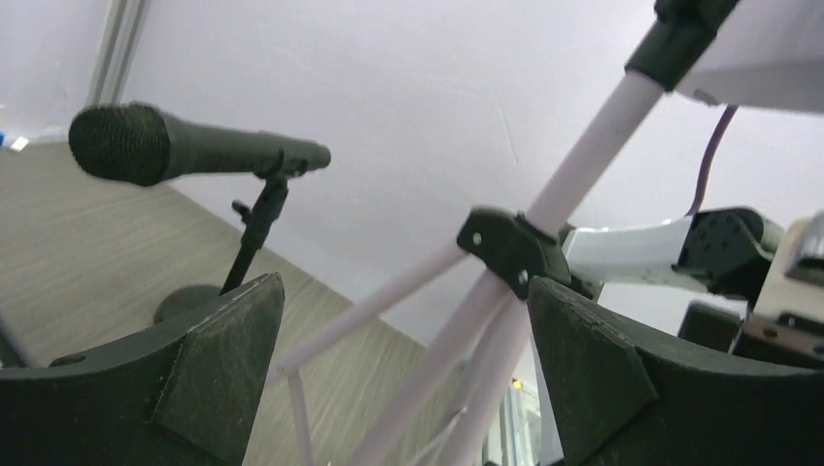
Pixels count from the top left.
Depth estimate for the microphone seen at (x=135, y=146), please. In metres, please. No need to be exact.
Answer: 0.23
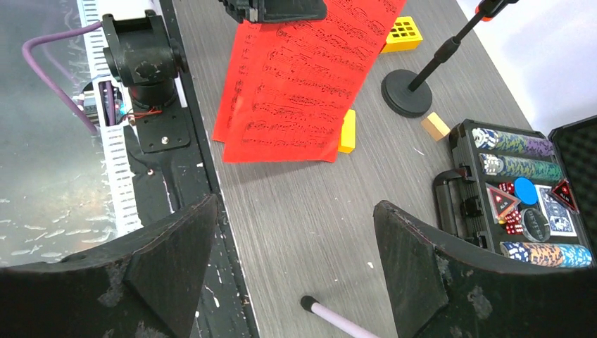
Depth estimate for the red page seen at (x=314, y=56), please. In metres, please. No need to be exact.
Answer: 0.34
